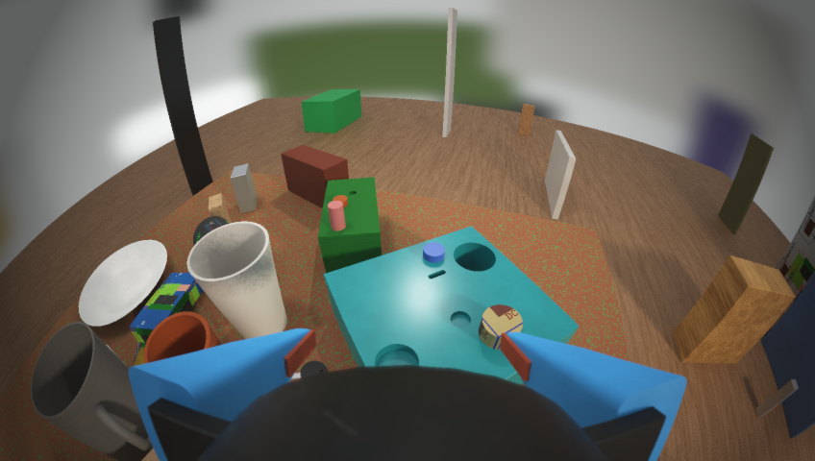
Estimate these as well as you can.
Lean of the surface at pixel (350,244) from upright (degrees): 0°
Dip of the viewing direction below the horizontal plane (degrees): 37°
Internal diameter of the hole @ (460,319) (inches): 0.7 inches
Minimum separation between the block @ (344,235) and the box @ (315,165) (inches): 0.9 inches
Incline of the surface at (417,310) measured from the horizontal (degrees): 0°
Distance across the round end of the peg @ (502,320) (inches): 1.4 inches
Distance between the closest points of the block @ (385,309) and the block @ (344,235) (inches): 1.0 inches
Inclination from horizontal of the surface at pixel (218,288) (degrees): 83°
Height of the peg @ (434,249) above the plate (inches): 0.4 inches
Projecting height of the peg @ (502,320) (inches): 0.7 inches
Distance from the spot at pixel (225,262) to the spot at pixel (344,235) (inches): 5.4 inches
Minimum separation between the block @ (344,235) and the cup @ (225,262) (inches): 2.4 inches
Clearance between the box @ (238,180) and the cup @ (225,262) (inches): 8.7 inches
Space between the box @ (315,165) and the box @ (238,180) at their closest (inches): 2.5 inches
